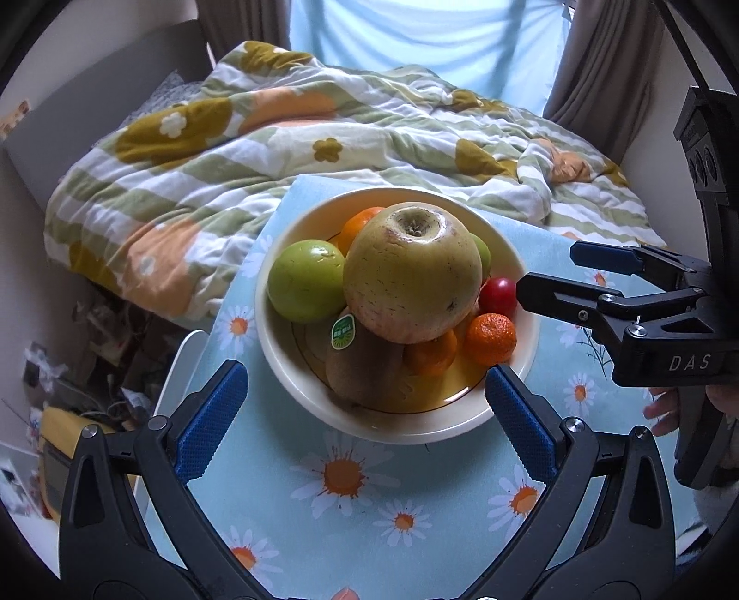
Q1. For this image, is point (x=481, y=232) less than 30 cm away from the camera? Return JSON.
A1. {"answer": true}

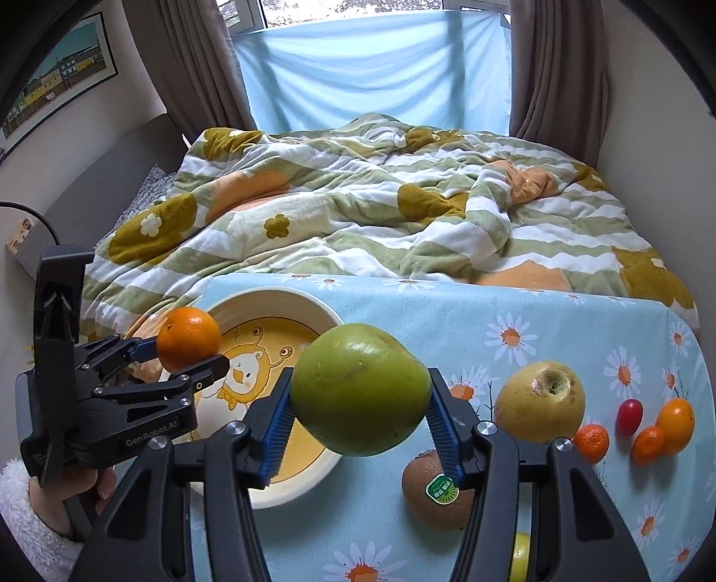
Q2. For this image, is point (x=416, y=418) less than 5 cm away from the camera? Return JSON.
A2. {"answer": false}

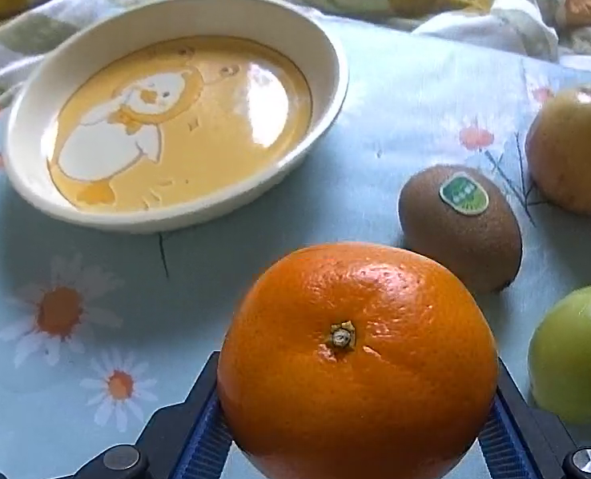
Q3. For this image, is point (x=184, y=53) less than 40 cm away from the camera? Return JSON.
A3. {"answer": true}

